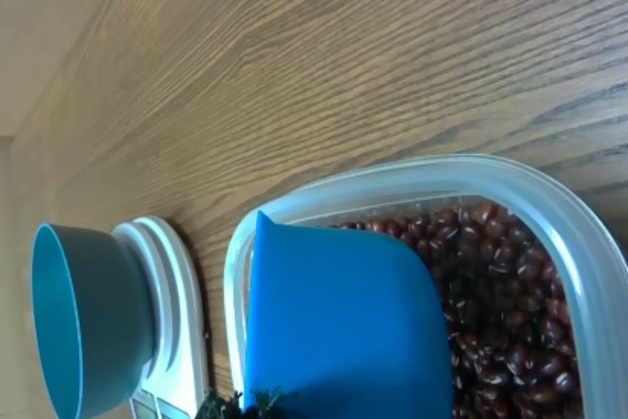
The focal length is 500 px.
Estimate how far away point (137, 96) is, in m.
0.488
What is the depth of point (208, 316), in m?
0.399
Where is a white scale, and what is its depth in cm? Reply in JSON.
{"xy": [169, 395], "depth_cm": 42.6}
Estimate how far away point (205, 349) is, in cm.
39.8
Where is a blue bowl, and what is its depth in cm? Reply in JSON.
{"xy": [92, 297], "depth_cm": 34.6}
